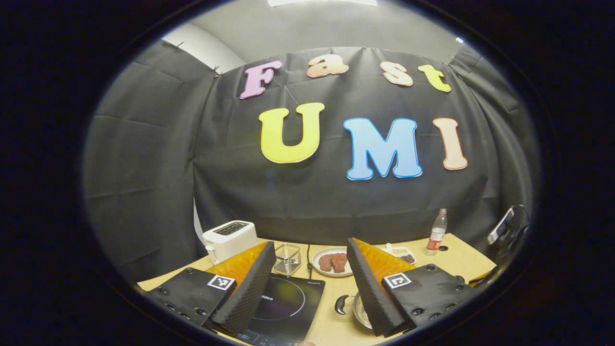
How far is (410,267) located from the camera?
72mm

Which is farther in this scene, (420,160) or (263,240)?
(263,240)

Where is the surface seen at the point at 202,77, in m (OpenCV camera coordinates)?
(-0.848, -0.894, 0.758)

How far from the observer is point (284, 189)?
726 millimetres

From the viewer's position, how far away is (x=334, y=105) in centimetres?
68.9

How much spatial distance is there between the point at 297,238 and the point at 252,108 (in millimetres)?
849

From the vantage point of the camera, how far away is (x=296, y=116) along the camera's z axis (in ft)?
2.390

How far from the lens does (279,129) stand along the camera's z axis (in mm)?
734

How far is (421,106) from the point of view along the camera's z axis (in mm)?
588

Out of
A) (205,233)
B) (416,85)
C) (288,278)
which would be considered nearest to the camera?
(288,278)

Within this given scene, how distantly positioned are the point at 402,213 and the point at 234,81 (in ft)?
4.654

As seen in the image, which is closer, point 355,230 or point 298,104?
point 355,230

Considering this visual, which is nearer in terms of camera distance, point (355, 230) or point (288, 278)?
point (288, 278)

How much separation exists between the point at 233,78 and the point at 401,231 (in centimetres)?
156.2

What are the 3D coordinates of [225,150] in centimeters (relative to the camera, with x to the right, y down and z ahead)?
(-47.7, -16.5, 79.3)

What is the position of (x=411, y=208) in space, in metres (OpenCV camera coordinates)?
(0.487, 0.174, 0.588)

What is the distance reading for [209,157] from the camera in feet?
2.666

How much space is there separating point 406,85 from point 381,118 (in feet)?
1.166

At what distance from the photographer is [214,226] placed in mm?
809

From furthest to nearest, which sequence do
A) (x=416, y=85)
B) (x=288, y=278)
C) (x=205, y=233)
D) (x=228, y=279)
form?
1. (x=416, y=85)
2. (x=205, y=233)
3. (x=288, y=278)
4. (x=228, y=279)

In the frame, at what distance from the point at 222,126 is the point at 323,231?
0.907m

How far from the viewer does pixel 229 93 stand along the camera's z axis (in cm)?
83.4

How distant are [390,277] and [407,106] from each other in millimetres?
873
